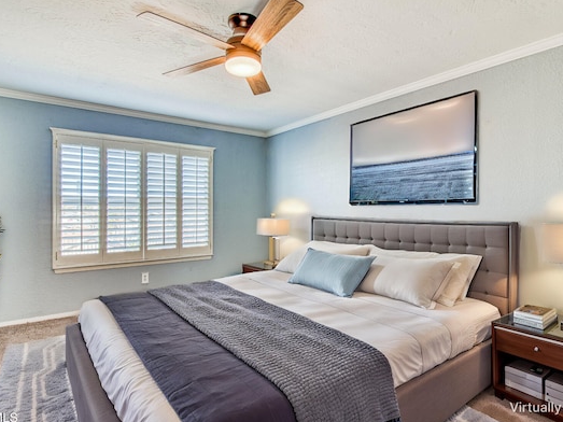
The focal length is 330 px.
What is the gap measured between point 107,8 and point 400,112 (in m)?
2.69

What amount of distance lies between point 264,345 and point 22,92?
3.84 m

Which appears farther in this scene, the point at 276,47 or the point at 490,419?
the point at 276,47

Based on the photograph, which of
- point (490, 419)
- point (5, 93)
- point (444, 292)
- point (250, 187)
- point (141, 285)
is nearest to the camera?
point (490, 419)

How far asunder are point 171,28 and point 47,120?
2.82 metres

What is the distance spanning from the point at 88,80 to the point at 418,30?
2.98 metres

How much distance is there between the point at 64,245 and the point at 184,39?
280 centimetres

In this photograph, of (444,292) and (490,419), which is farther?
(444,292)

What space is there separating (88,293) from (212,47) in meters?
3.23

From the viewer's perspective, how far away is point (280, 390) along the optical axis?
1.34 metres

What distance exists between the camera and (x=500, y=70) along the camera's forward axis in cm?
268

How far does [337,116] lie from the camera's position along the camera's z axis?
13.6 ft

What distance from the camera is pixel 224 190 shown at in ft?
16.6

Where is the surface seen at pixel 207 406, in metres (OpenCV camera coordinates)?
(-0.27, 0.72, 1.23)

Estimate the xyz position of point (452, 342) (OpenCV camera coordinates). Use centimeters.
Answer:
(107, 82, 207)

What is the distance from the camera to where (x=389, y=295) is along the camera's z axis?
2586mm

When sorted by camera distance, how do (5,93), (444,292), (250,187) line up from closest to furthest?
(444,292) < (5,93) < (250,187)

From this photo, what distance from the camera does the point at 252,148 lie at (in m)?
5.34

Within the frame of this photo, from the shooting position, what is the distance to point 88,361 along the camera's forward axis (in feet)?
6.44

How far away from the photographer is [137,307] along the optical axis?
2410mm

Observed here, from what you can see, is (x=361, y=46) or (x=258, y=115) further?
(x=258, y=115)

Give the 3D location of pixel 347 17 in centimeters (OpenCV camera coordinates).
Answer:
(43, -126, 216)

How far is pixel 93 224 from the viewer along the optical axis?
3.99 metres
